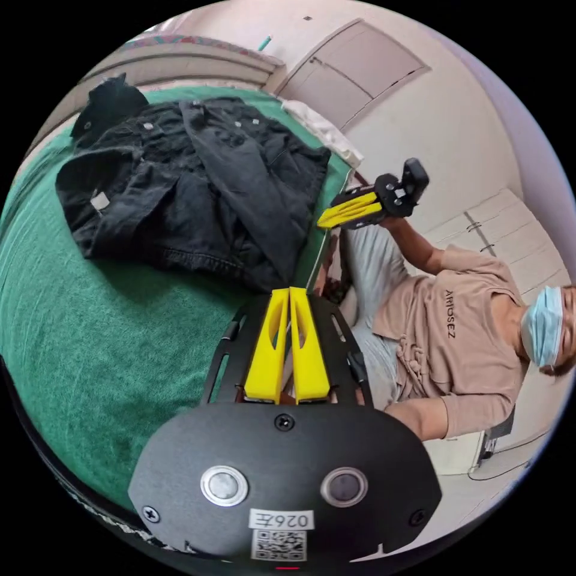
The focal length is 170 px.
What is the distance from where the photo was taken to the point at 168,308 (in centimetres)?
17.0

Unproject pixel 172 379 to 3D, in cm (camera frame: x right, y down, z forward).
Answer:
(-13.4, 9.9, 15.0)

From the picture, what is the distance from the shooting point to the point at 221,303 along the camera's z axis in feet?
0.698

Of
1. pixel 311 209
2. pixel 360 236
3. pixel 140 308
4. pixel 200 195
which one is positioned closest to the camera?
pixel 140 308

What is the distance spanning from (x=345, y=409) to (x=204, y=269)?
20.7 cm

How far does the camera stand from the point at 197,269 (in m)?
0.189

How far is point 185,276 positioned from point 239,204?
0.130 metres

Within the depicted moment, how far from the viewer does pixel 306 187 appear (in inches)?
15.64

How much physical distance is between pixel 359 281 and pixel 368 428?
58.3 centimetres

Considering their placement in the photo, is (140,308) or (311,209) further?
(311,209)

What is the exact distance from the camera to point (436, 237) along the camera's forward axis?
7.895 feet

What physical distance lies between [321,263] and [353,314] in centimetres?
31.6

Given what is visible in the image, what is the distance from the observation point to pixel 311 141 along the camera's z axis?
2.037 ft

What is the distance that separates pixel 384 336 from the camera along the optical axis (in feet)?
1.491

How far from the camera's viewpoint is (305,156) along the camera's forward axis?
484 millimetres

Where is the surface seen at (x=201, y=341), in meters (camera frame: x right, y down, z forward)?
(-0.107, 0.059, 0.184)

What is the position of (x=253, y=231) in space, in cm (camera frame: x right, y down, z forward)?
(-5.3, -8.9, 23.3)

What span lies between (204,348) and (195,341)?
13 millimetres

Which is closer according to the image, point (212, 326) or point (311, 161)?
point (212, 326)

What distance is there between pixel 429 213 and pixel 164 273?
12.268 ft

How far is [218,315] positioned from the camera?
20.6 cm

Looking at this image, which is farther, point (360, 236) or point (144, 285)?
point (360, 236)

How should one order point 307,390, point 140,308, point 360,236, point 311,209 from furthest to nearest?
point 360,236
point 311,209
point 140,308
point 307,390
